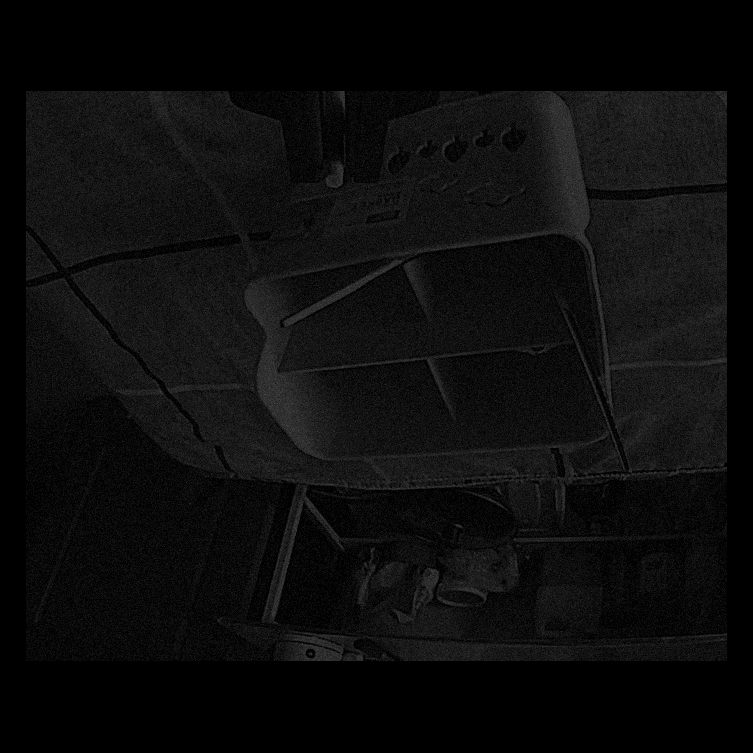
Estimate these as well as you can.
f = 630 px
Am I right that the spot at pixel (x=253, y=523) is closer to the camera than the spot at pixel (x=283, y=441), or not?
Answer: No.
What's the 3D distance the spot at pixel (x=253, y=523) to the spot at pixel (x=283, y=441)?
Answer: Best guess: 103 cm.
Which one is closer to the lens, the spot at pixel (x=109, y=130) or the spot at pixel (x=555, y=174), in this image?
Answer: The spot at pixel (x=555, y=174), it seems.
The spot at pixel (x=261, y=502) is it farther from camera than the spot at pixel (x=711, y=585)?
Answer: Yes.
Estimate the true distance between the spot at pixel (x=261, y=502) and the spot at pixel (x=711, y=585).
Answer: My estimate is 114 cm.
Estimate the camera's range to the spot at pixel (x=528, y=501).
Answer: Looks like 141 cm.
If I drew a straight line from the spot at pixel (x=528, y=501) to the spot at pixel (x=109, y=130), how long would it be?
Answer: About 128 cm apart.
